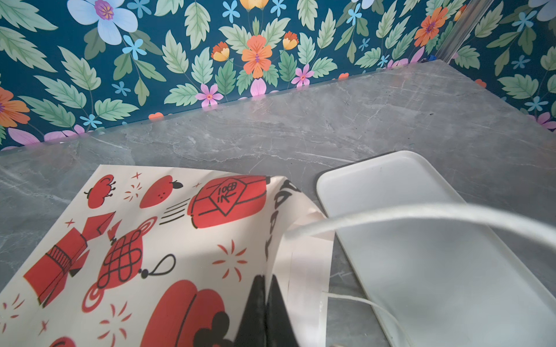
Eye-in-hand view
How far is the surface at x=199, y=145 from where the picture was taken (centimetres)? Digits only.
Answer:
38.3
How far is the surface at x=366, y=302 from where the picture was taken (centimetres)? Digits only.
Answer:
25.4
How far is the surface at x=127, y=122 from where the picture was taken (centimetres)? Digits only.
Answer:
42.7
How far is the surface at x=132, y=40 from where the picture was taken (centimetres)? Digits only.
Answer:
33.4
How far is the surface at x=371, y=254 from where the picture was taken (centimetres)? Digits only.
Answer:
28.4
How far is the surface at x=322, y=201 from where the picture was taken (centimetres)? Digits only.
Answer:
32.1
